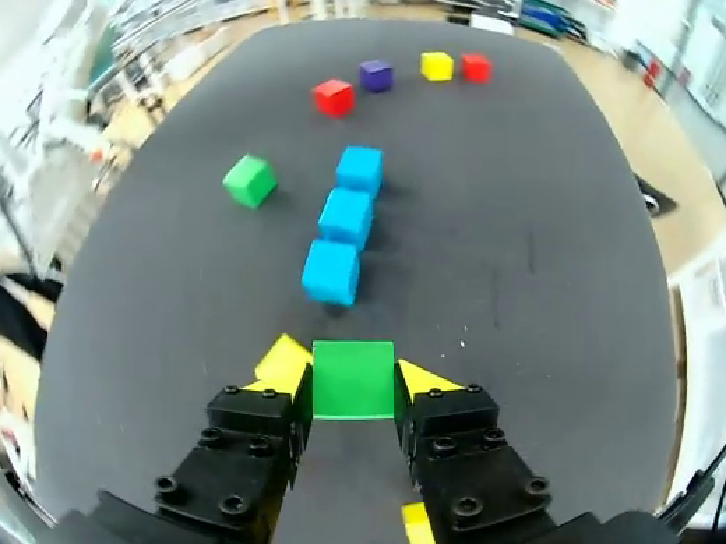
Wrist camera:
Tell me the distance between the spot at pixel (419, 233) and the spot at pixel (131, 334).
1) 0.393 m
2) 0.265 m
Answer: 2) 0.265 m
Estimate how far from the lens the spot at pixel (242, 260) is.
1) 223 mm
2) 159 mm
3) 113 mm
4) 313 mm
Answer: 1) 223 mm
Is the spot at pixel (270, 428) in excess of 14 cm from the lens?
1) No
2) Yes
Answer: 1) No
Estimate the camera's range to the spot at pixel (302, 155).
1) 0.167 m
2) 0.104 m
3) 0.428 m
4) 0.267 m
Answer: 4) 0.267 m
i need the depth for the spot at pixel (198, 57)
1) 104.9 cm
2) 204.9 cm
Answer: 2) 204.9 cm
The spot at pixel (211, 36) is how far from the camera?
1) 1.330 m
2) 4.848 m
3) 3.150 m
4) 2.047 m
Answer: 4) 2.047 m
